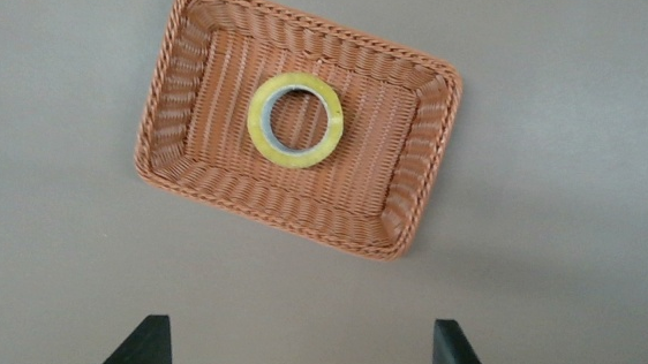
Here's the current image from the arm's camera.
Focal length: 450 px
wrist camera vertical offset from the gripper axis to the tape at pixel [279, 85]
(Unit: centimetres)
13.3 cm up.
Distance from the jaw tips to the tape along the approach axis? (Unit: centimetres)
36.8 cm.
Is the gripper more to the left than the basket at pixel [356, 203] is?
Yes.
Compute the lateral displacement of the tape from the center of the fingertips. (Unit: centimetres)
5.0 cm to the left.
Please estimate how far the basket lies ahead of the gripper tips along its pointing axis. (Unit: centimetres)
42.2 cm.
